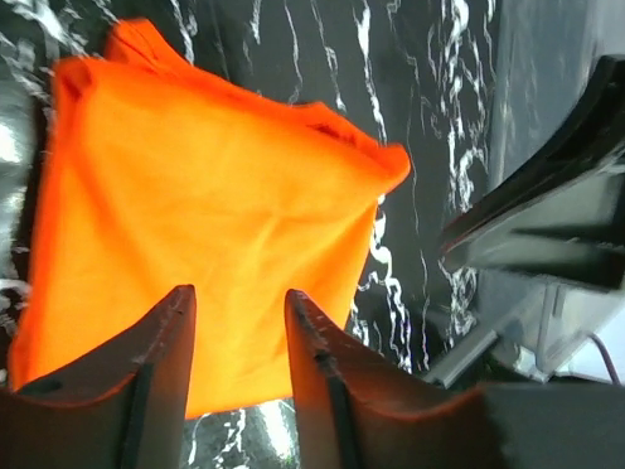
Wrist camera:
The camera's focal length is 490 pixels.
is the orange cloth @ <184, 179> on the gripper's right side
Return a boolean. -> False
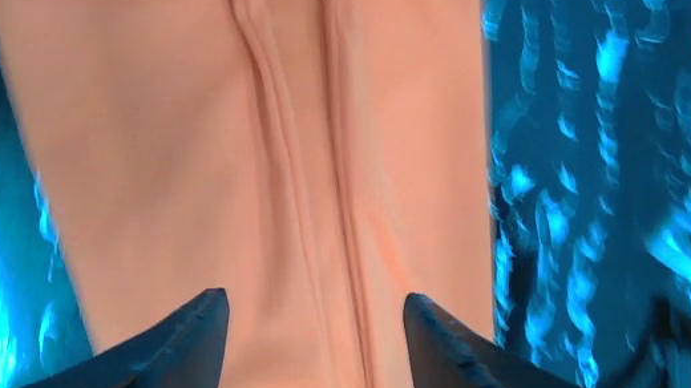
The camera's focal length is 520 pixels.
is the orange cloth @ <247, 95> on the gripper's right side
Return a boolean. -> False
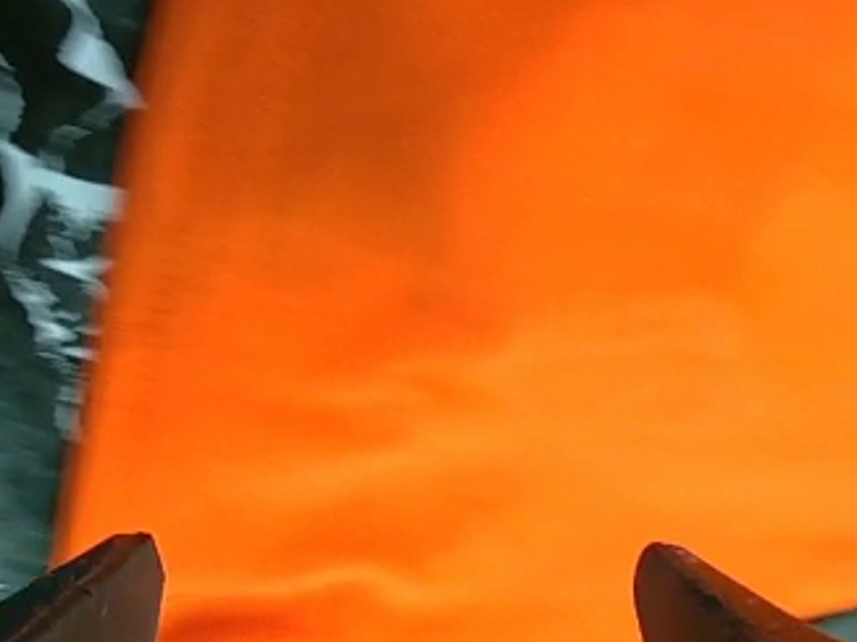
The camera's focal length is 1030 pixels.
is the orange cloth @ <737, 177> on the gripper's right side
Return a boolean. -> True
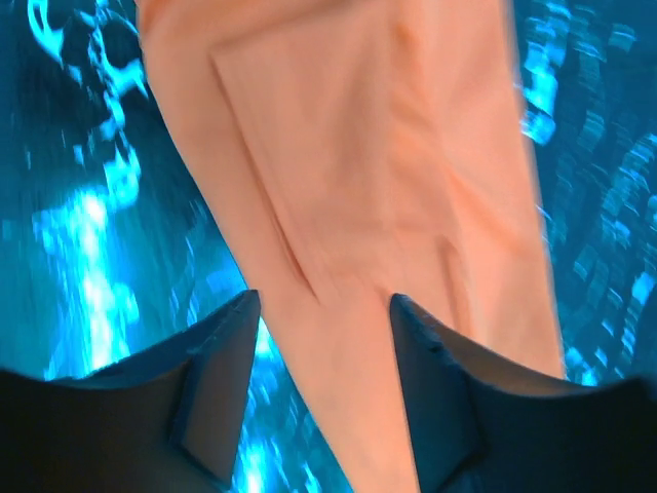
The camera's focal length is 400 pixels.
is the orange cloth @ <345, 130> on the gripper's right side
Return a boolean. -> True
